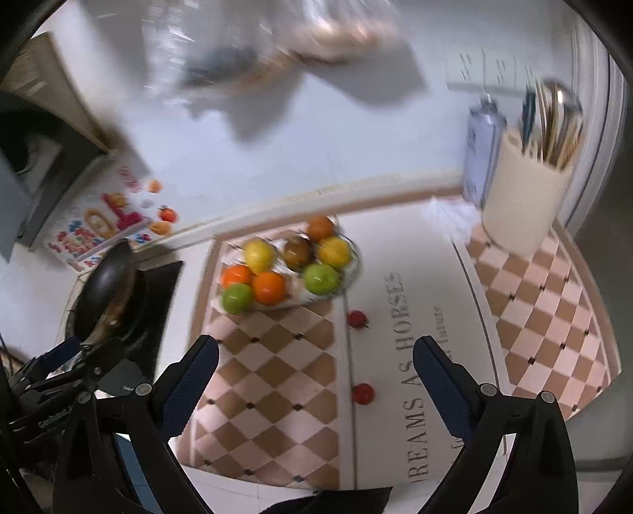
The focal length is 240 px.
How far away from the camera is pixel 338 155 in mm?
459

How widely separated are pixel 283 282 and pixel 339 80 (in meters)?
0.371

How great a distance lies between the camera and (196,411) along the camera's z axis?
0.351m

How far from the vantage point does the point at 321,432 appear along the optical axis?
295 mm

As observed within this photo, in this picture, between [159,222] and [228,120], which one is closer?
[228,120]

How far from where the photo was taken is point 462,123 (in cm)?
37.2

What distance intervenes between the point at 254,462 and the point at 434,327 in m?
0.355

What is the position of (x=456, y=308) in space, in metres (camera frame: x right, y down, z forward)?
(0.228, 0.065, 0.344)

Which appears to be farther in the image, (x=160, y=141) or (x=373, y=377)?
(x=160, y=141)

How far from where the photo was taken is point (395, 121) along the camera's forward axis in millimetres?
391

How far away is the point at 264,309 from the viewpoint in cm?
43.9

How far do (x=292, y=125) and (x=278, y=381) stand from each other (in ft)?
1.472

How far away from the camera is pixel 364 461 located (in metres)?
0.254

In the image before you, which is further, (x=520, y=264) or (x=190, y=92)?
(x=520, y=264)

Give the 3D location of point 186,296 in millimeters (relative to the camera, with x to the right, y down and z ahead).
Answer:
(-302, 65, 519)

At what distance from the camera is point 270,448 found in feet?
0.960

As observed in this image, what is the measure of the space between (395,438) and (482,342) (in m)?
0.194

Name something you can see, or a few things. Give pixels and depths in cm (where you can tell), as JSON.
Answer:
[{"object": "glass fruit plate", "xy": [353, 273]}, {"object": "spray can", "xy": [480, 150], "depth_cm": 34.4}, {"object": "cream utensil holder", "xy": [526, 198]}]
